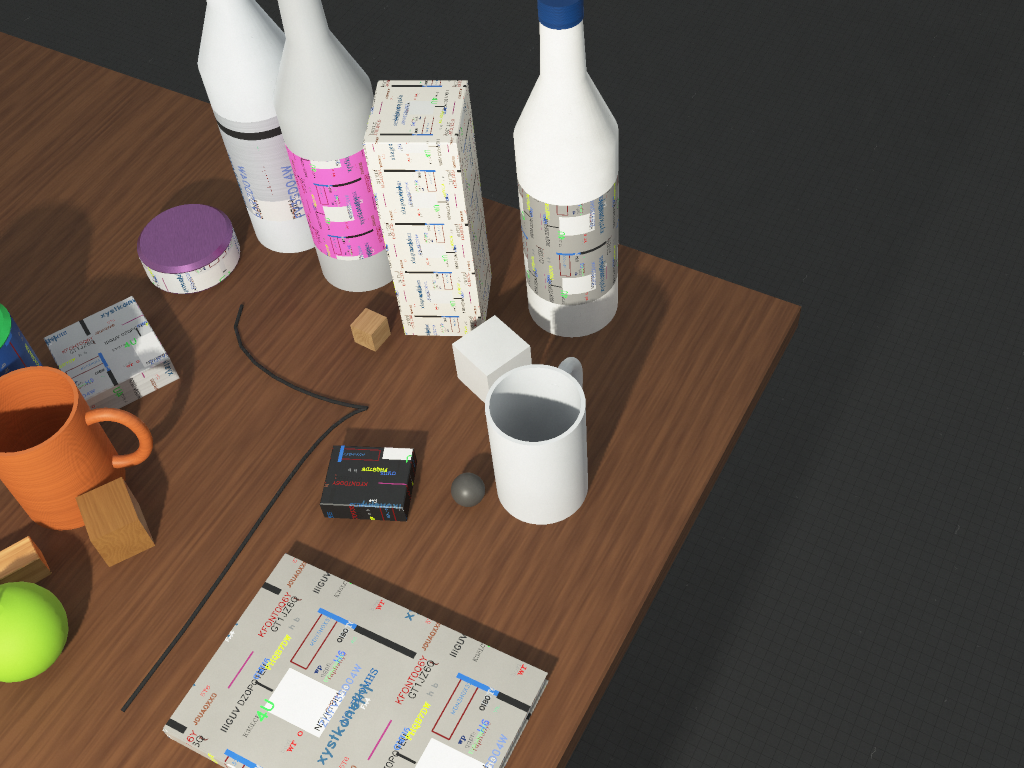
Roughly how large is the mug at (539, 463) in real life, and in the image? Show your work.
True span ≈ 11.8 cm
Endpoints: (531, 365), (545, 523)
Span in pixels = √((545 − 531)² + (523 − 365)²) = 159 px
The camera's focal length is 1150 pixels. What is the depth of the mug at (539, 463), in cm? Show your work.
Distance from the camera = focal length × true span ÷ span in pixels = 1150 × 11.8 ÷ 159 = 85.3 cm
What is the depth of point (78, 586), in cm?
84.6
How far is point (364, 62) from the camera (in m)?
2.582
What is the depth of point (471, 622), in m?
0.806
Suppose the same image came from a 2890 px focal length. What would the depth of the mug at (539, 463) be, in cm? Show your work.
Distance from the camera = focal length × true span ÷ span in pixels = 2890 × 11.8 ÷ 159 = 214.5 cm
